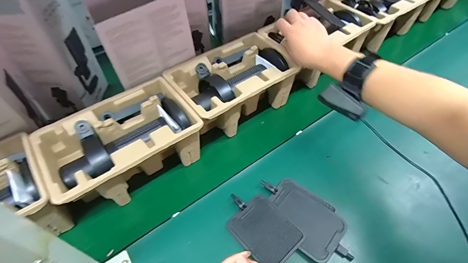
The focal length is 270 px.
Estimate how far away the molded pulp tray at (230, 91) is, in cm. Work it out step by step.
Opposite edges: (199, 132), (299, 69)
Actual size ≈ 23.5 cm
Apparent size = √((299 − 199)² + (132 − 69)²) = 118 px
Distance from the camera = focal length × actual size / apparent size = 270 × 23.5 / 118 = 53.8 cm
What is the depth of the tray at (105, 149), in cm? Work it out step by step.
Opposite edges: (44, 184), (197, 115)
Actual size ≈ 28.1 cm
Apparent size = √((197 − 44)² + (184 − 115)²) = 168 px
Distance from the camera = focal length × actual size / apparent size = 270 × 28.1 / 168 = 45.2 cm
